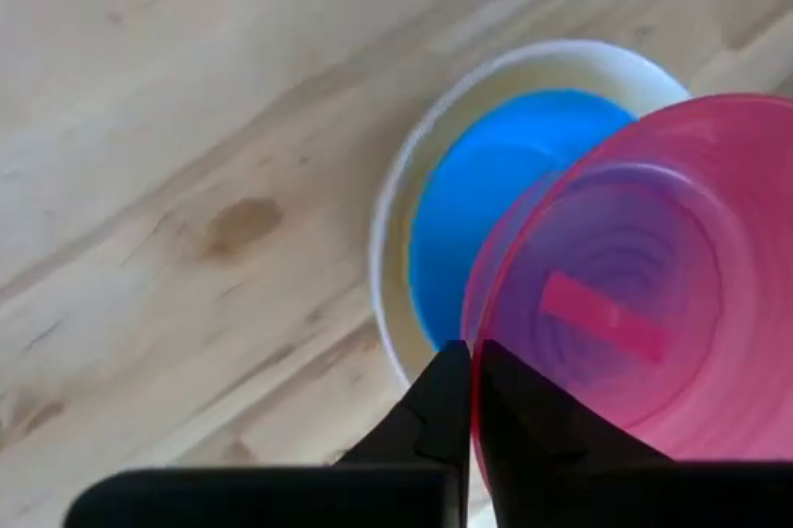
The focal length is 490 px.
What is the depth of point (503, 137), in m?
0.17
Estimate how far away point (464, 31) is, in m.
0.21
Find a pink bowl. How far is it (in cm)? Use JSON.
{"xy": [688, 278], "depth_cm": 15.1}
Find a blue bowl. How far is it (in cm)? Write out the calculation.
Pixel: (537, 134)
Edge pixels: (411, 295), (576, 91)
Span in pixels = sqrt((576 - 411)^2 + (295 - 91)^2) = 262 px
Actual span: about 9.4 cm
Depth = focal length * actual span / span in pixels = 490 * 9.4 / 262 = 17.6 cm
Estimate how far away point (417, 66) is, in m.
0.21
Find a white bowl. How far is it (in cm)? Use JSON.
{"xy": [594, 67], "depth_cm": 17.5}
